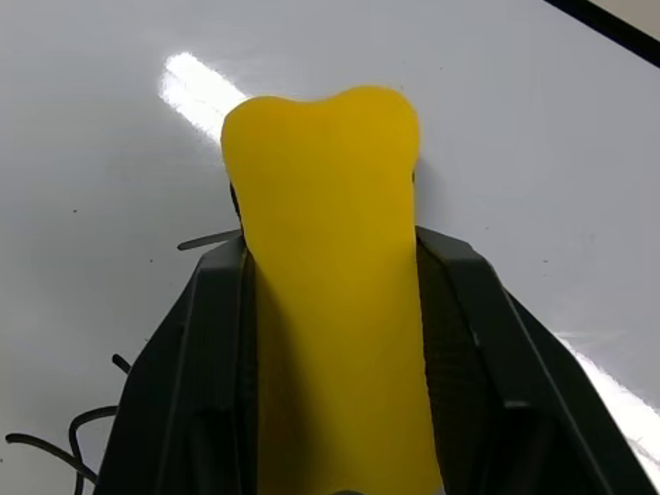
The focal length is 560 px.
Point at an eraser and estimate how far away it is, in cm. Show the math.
Pixel: (327, 286)
Opposite edges: (317, 101), (344, 490)
Apparent size = √((344 − 317)² + (490 − 101)²) = 390 px
Actual size ≈ 6.4 cm
Depth = focal length × actual size / apparent size = 560 × 6.4 / 390 = 9.2 cm
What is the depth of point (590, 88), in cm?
11.8
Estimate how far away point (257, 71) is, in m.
0.130
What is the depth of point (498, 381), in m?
0.063
